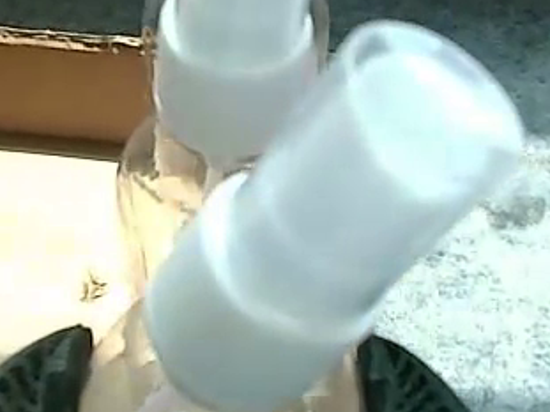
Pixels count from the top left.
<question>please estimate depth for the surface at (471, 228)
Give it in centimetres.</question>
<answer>Estimated at 24.7 cm.</answer>
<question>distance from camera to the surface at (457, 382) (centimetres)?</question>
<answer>The camera is 21.5 cm from the surface at (457, 382).</answer>
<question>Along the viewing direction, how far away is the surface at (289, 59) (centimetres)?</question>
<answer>Its depth is about 10.9 cm.</answer>
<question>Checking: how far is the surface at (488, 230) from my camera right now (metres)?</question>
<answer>Roughly 0.247 m.</answer>
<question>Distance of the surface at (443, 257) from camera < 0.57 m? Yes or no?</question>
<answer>Yes</answer>
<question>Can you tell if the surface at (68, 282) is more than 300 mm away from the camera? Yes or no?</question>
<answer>No</answer>
